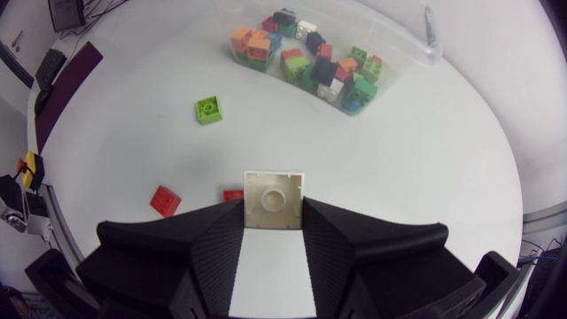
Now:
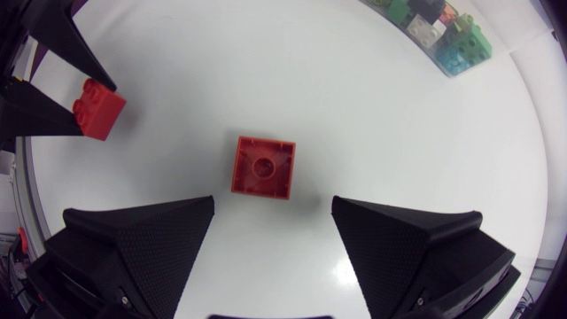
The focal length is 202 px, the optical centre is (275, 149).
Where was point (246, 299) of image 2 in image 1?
[243, 275]
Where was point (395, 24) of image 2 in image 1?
[308, 91]
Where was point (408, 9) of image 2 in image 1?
[312, 81]
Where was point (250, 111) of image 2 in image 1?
[226, 174]
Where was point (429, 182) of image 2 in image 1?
[339, 191]
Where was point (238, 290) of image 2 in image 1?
[238, 271]
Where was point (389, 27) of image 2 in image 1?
[304, 95]
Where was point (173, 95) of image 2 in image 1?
[181, 170]
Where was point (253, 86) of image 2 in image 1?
[225, 160]
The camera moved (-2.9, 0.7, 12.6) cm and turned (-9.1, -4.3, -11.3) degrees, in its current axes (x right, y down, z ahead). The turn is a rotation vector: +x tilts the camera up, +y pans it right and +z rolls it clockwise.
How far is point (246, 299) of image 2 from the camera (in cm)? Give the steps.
Match in image 1: (243, 275)
Lens distortion: too large to triangulate
Estimated depth ≈ 11.4 cm
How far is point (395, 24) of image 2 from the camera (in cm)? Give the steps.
Match in image 1: (308, 91)
Lens distortion: too large to triangulate
Estimated depth ≈ 15.0 cm
